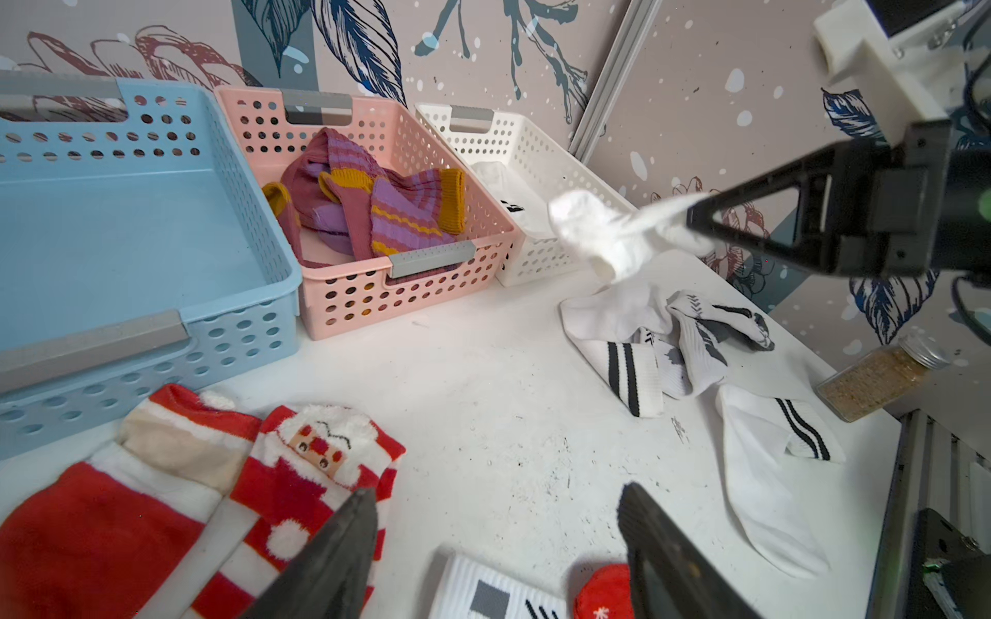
the Santa sock at [321, 452] left or right of hand:
Left.
the light-blue basket at [149, 267] separation from fingertips:
14.1 inches.
gripper advance to level with the Santa sock at [321, 452]:
3.3 inches.
